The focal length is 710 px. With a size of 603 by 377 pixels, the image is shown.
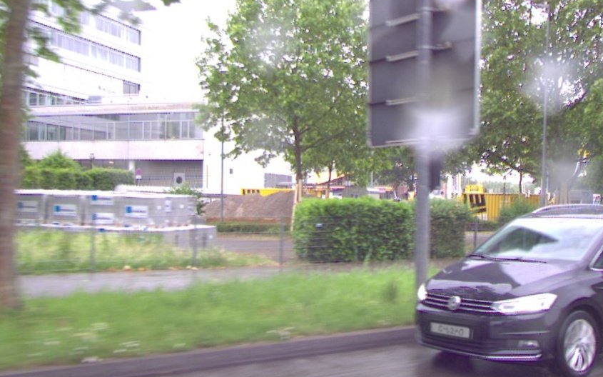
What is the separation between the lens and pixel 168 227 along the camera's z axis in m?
21.8

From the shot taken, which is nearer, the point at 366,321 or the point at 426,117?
the point at 366,321

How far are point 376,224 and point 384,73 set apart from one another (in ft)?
28.4

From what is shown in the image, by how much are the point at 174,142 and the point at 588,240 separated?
6248 centimetres

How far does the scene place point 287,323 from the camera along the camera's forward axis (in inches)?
325

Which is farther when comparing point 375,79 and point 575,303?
point 375,79

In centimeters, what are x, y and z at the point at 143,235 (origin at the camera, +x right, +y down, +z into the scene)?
(-442, 128, 2004)

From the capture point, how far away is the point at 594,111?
26774mm

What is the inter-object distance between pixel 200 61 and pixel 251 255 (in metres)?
13.2

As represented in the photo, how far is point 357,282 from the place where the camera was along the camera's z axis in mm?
12308

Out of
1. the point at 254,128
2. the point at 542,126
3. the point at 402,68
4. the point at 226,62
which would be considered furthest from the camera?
the point at 254,128

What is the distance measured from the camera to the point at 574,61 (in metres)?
29.1

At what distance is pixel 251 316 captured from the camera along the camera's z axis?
8578 millimetres

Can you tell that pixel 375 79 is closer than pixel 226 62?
Yes

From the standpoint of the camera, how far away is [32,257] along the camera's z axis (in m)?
15.9

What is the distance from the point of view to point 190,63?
106 feet

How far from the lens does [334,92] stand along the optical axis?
31.9 meters

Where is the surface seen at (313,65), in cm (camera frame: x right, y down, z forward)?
(56, -511, 3081)

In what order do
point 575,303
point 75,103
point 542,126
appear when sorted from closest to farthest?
point 575,303, point 542,126, point 75,103

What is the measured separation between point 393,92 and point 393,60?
0.56 meters

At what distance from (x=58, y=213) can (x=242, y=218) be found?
1746cm

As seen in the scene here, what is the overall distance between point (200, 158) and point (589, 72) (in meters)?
46.8

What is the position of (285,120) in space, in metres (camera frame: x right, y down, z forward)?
(-0.80, -3.24, 35.23)
